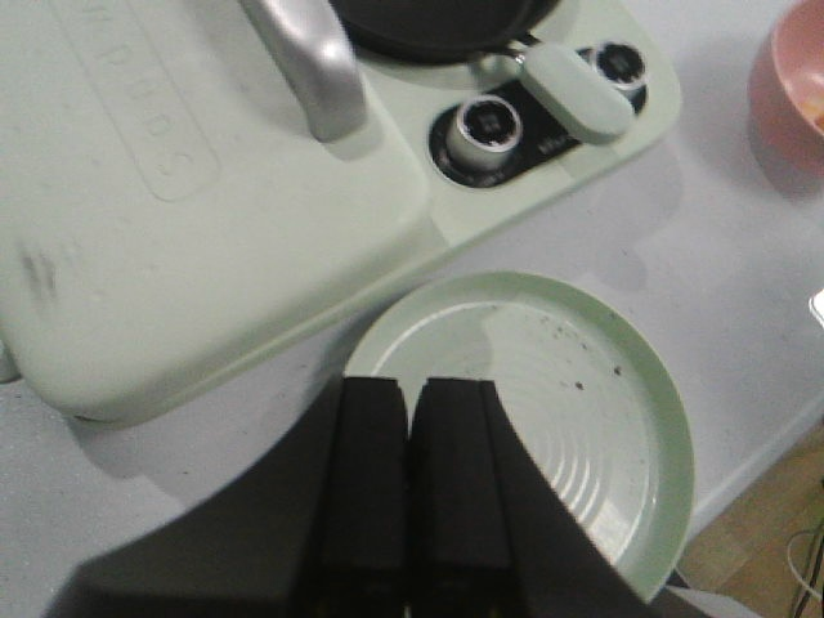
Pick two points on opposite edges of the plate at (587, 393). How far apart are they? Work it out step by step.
Real size ≈ 17.3 cm
Opposite edges: (414, 291), (691, 501)
Size in the image = √((691 − 414)² + (501 − 291)²) = 348 px
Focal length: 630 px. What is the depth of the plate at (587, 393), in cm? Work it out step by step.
Depth = focal length × real size ÷ size in the image = 630 × 17.3 ÷ 348 = 31.3 cm
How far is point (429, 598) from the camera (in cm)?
7.2
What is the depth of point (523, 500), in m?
0.082
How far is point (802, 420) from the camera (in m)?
0.362
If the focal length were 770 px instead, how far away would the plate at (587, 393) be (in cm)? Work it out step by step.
Depth = focal length × real size ÷ size in the image = 770 × 17.3 ÷ 348 = 38.3 cm
